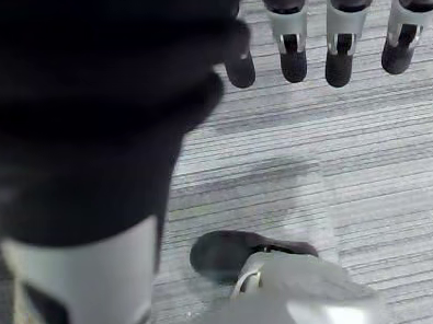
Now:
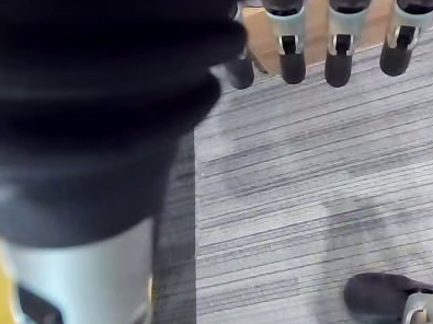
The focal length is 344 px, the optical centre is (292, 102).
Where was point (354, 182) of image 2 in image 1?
[220, 139]
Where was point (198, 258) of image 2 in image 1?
hidden
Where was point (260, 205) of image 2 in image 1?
hidden
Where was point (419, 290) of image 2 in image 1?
[265, 247]
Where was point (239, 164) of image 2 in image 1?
hidden
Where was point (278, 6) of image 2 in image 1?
on the gripper
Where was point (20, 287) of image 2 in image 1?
on the gripper
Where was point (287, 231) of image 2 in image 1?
hidden
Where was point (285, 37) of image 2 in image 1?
on the gripper
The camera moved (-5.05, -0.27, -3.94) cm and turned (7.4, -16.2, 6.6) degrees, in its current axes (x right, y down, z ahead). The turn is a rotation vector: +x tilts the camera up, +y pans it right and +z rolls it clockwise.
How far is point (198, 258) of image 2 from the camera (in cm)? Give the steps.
Match in image 1: hidden, so can't triangulate
Estimated depth ≈ 62.7 cm
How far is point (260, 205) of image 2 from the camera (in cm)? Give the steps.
Match in image 1: hidden, so can't triangulate
Estimated depth ≈ 63.0 cm
